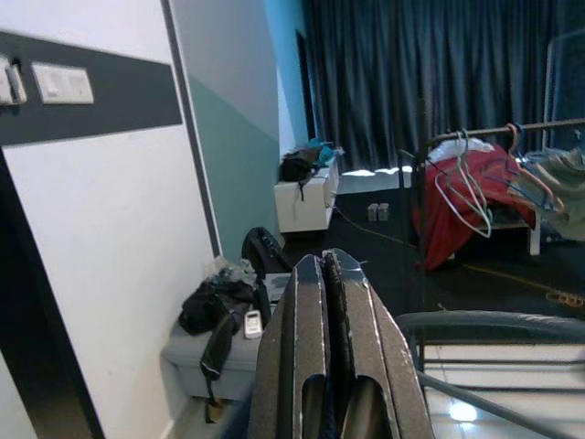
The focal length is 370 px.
> depth from camera for the spot at pixel (178, 58)
Report lengths in centimeters. No need to be exact.
The spot at pixel (178, 58) sits about 121 centimetres away.
> depth from camera for the spot at pixel (191, 154)
Report lengths in centimeters. No need to be exact.
The spot at pixel (191, 154) sits about 126 centimetres away.
> depth from camera for the spot at pixel (155, 37)
Report lengths in centimeters. No need to be exact.
The spot at pixel (155, 37) sits about 108 centimetres away.
> depth from camera for the spot at pixel (26, 146)
Report lengths in centimeters. No need to be exact.
The spot at pixel (26, 146) sits about 67 centimetres away.
> depth from camera for the spot at pixel (45, 159)
Report lengths in centimeters. No need to be exact.
The spot at pixel (45, 159) sits about 70 centimetres away.
> depth from camera for the spot at pixel (208, 260)
Report lengths in centimeters. No need to be exact.
The spot at pixel (208, 260) sits about 135 centimetres away.
